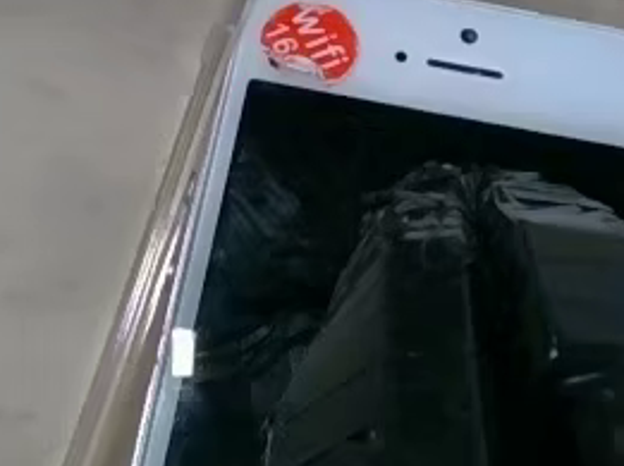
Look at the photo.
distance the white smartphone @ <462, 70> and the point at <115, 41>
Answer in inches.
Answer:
1.7 inches.
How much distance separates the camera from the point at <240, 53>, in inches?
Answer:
4.4 inches.
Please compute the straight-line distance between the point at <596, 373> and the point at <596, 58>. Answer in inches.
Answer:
2.4 inches.
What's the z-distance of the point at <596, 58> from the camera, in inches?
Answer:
4.5 inches.
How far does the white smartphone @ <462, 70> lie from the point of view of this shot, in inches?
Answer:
4.3 inches.
